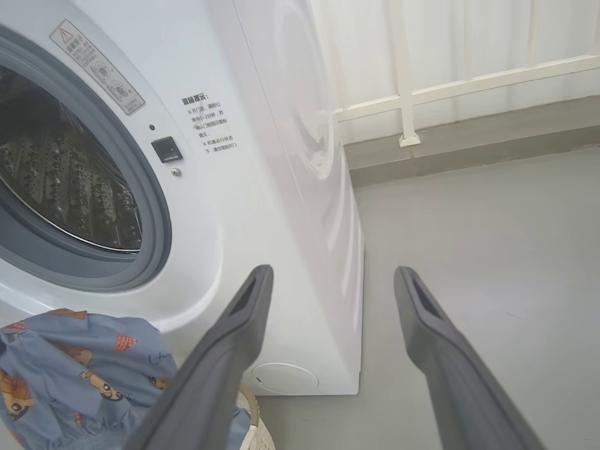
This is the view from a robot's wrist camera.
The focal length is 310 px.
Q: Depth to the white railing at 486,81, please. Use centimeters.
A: 87.8 cm.
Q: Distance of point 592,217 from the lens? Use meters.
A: 0.644 m.
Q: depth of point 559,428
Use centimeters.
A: 37.3 cm.
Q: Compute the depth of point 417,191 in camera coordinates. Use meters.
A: 0.949 m.
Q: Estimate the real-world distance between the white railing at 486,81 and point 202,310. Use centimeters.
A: 99.6 cm.
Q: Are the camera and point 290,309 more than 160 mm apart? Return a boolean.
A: True
